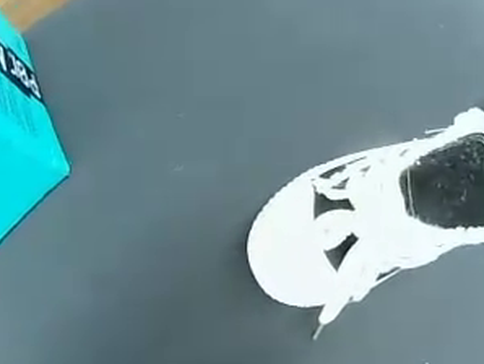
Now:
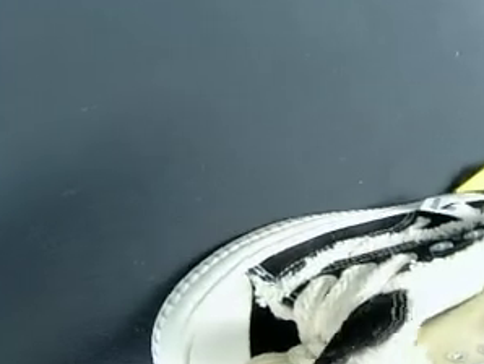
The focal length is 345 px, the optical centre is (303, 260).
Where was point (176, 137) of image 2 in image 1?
[255, 111]
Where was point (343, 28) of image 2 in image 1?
[355, 21]
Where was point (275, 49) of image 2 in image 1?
[310, 45]
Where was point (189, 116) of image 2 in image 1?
[261, 97]
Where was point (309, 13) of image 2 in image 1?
[328, 17]
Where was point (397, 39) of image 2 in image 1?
[398, 21]
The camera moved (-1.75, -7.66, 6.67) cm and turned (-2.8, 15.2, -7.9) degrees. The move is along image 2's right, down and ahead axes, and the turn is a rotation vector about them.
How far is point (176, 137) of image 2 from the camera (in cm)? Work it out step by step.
In image 1: (255, 111)
Lens distortion: too large to triangulate
Depth: about 17.6 cm
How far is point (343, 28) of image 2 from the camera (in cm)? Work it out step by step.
In image 1: (355, 21)
Lens distortion: too large to triangulate
Depth: about 20.7 cm
